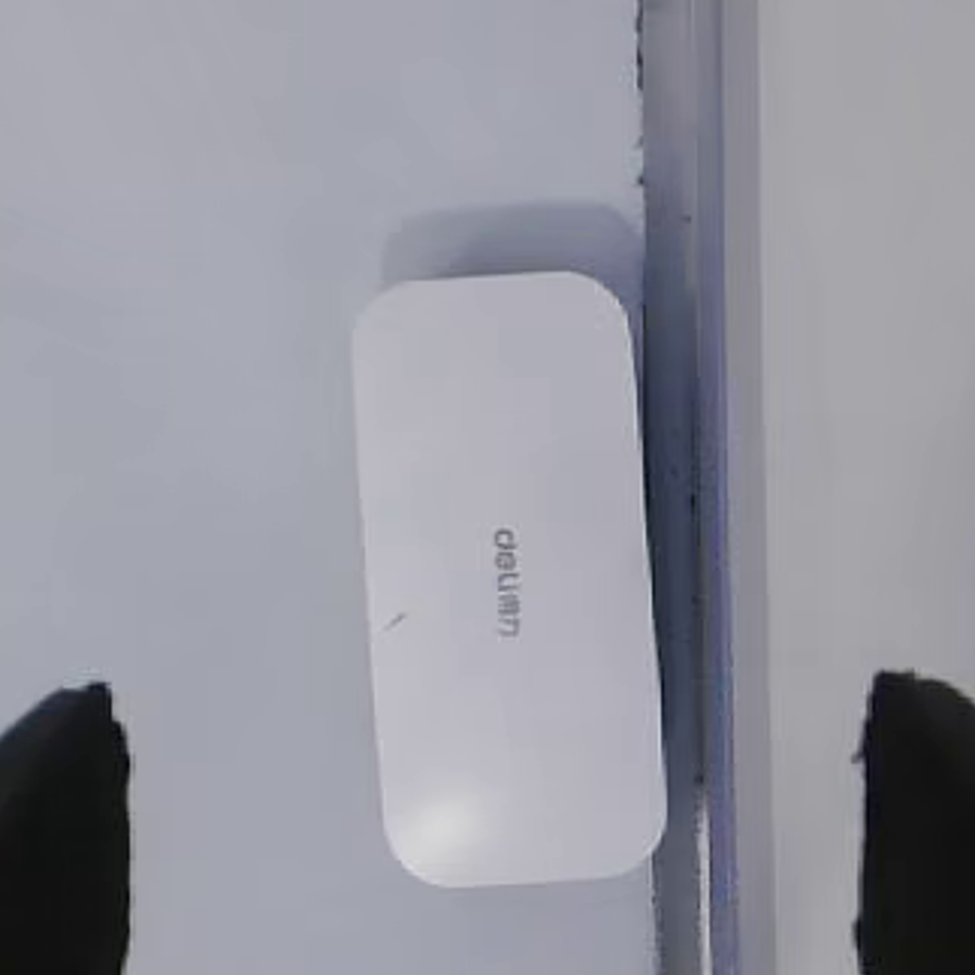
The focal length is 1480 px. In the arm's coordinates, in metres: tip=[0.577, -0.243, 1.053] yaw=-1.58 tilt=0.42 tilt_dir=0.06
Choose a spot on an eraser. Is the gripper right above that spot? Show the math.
Eraser: pixel (508, 581)
Where the gripper would land: (500, 575)
Offset right in the image ~ 0.002 m
Offset up in the image ~ -0.002 m
Image right, in the arm's axes = (cos(yaw), sin(yaw)) = (cos(-1.58), sin(-1.58)) = (-0.009, -1.000)
Image up, in the arm's axes = (-sin(yaw), cos(yaw)) = (1.000, -0.009)
Move = offset right * image right + offset up * image up = 0.002 * (-0.009, -1.000) + (-0.002) * (1.000, -0.009) = (-0.002, -0.002) m
Goal = tip + move = (0.577, -0.243) + (-0.002, -0.002) = (0.575, -0.245) m
Distance to move = sqrt((-0.002)**2 + (-0.002)**2) = 0.003 m
Lined up (within 0.02 m)? 0.003 < 0.02, so yes
